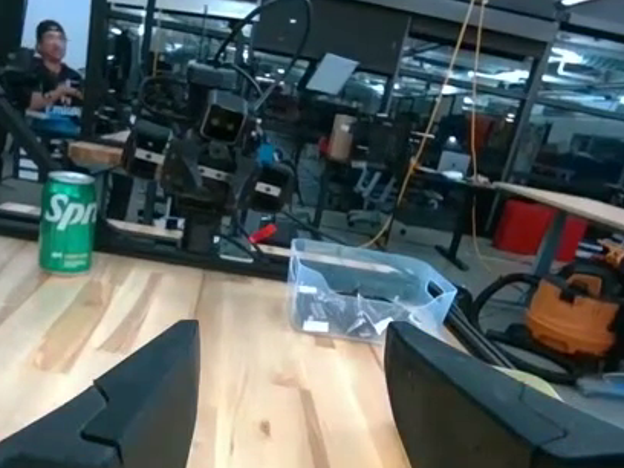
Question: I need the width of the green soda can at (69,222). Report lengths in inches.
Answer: about 2.4 in

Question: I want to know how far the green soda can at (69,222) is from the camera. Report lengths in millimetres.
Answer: about 594 mm

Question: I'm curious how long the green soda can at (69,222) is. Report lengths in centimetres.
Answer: about 12.3 cm

